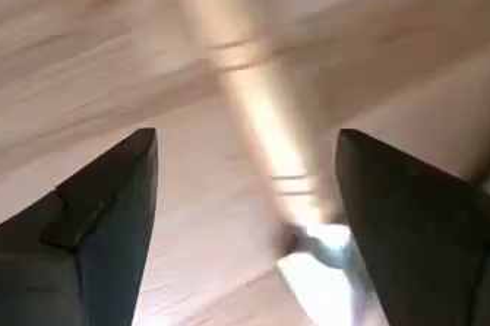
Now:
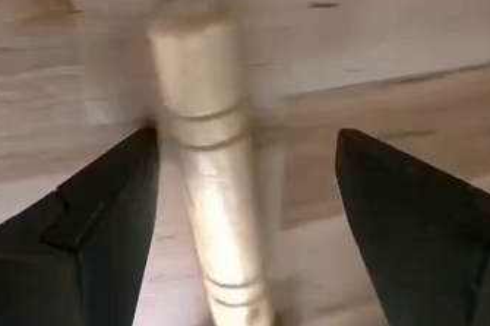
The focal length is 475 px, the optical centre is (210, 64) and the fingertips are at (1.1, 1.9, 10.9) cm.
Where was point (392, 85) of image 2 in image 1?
out of view
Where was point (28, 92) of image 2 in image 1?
[109, 59]
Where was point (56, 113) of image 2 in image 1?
[133, 70]
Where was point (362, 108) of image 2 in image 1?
[365, 15]
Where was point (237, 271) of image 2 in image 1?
[299, 163]
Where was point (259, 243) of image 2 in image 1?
[312, 138]
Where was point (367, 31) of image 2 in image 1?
out of view
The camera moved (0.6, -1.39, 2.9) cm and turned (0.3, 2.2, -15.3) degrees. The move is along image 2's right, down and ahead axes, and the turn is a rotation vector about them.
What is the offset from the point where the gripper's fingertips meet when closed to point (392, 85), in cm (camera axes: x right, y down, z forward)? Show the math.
Match in image 1: out of view, so can't triangulate
Depth by eye ≈ 13.0 cm
Right of the camera = (x − centre x) × depth ÷ focal length = (392 − 210) × 13.0 ÷ 475 = 5.0 cm
Down from the camera = (y − centre y) × depth ÷ focal length = (85 − 64) × 13.0 ÷ 475 = 0.6 cm
From the fingertips = (right, down, depth) − fingertips = (5.0, 0.6, 13.0) − (1.1, 1.9, 10.9) = (3.9, -1.3, 2.1) cm
Between the fingers? no
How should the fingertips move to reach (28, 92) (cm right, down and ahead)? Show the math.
Match in image 1: (109, 59)
Lens distortion: small
Corrected for the turn = (109, 59) rotated by (-0.3, -2.2, 15.3) degrees = (95, 32)
Shift in x = 95 − 28 = 67 px
Pixels from centre = 95 − 210 = -115 px
Depth = (focal length × move right − pixels from centre × move ahead) ÷ shift = (475 × 0.6 − (-115) × 2.9) ÷ 67 = (285 − (-333.5)) ÷ 67 = 618.5 ÷ 67 = 9.2 cm
Right of the camera = (x − centre x) × depth ÷ focal length = (28 − 210) × 9.2 ÷ 475 = -3.5 cm
Down from the camera = (y − centre y) × depth ÷ focal length = (92 − 64) × 9.2 ÷ 475 = 0.5 cm
From the fingertips = (right, down, depth) − fingertips = (-3.5, 0.5, 9.2) − (1.1, 1.9, 10.9) = (-4.6, -1.4, -1.7) cm
Between the fingers? maybe
